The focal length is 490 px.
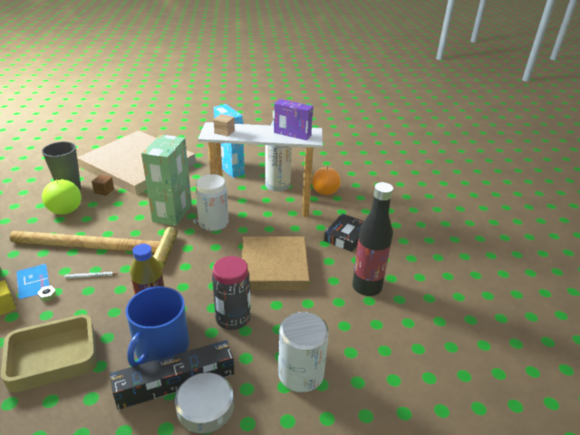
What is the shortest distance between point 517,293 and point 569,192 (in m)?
0.477

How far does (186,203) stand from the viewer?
114.5 centimetres

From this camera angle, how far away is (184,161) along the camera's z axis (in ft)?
3.593

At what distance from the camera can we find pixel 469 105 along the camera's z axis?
1.747m

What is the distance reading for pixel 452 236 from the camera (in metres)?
1.114

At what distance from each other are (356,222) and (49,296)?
25.27 inches

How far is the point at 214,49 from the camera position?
2.181 meters

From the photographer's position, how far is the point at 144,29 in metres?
2.403

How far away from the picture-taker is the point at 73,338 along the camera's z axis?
0.837 meters

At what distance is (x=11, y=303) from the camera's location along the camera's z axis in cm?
87.7

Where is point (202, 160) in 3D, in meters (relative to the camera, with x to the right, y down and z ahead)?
(-0.244, -0.158, 1.359)

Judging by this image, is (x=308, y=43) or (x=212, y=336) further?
(x=308, y=43)

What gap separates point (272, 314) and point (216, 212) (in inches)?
11.14

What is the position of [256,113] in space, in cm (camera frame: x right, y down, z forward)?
(-11.0, -34.7, 162.9)

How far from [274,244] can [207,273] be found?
152mm

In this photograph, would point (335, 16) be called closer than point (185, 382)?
No

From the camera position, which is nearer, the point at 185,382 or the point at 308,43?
the point at 185,382
